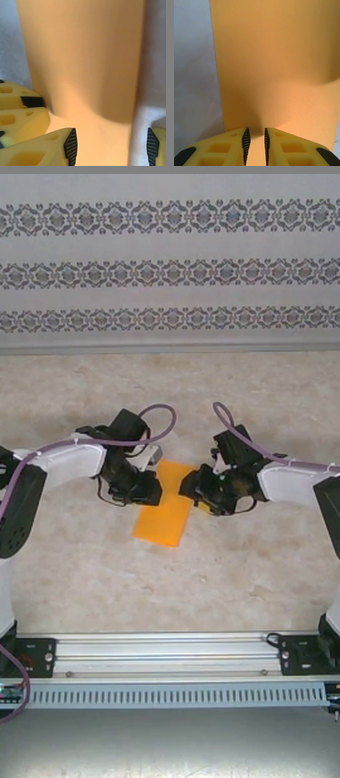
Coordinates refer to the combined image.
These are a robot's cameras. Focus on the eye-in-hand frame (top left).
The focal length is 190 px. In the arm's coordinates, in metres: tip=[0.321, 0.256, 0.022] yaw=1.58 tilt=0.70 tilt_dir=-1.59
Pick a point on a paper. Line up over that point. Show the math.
Paper: at (82, 32)
Spot straight below the gripper: (126, 123)
Offset right in the image ~ -0.029 m
Offset up in the image ~ 0.044 m
Image right, in the arm's axes = (cos(yaw), sin(yaw)) = (cos(1.58), sin(1.58)) = (-0.009, 1.000)
Image up, in the arm's axes = (-sin(yaw), cos(yaw)) = (-1.000, -0.009)
Move = offset right * image right + offset up * image up = -0.029 * (-0.009, 1.000) + 0.044 * (-1.000, -0.009) = (-0.044, -0.029) m
New position = tip + move = (0.321, 0.256) + (-0.044, -0.029) = (0.277, 0.227) m
Distance to move = sqrt((-0.044)**2 + (-0.029)**2) = 0.053 m
Already lined up (within 0.02 m)? 0.053 >= 0.02, so no
